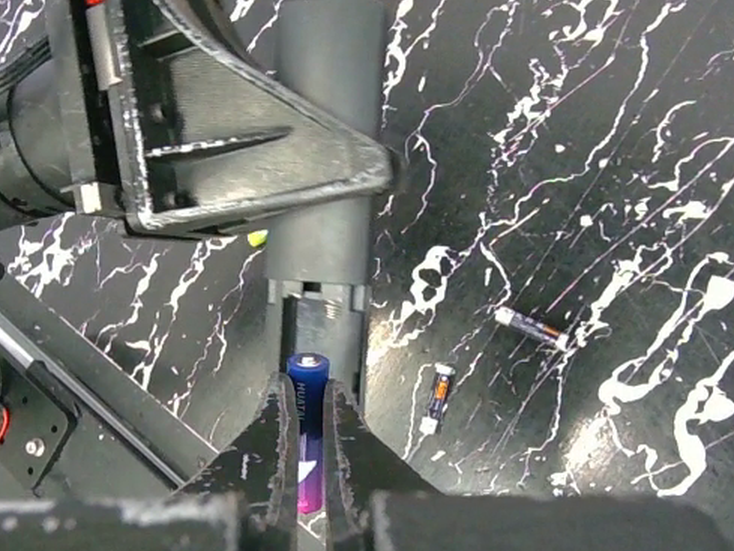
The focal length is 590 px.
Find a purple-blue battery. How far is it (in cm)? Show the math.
Pixel: (309, 368)
Edges: (308, 353), (308, 512)
Size in the image = 512 - 353 = 159 px
Actual size ≈ 3.8 cm
Distance = focal length · actual size / size in the image = 590 · 3.8 / 159 = 14.1 cm
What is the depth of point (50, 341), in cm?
49.0
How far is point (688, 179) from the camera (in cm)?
33.0
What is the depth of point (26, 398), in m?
0.47
